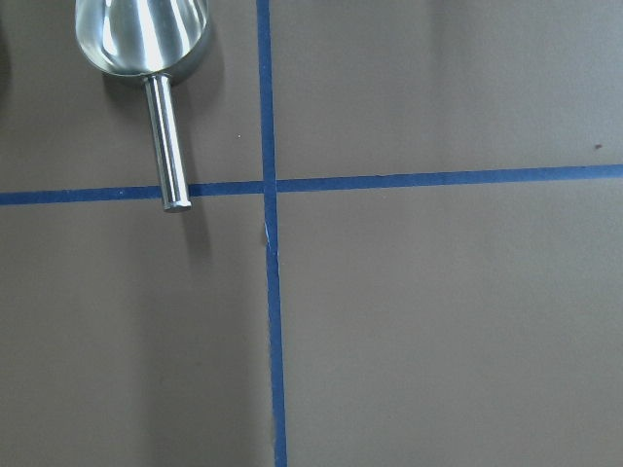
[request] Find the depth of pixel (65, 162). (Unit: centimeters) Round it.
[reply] 36cm
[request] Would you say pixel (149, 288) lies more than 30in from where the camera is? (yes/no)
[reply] No
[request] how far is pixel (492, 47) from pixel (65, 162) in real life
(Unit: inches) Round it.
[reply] 14in
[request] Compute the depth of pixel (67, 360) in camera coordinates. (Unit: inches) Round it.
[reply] 14in
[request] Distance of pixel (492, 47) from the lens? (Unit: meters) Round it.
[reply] 0.35m
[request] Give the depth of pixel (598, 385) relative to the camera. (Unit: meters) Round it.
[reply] 0.35m
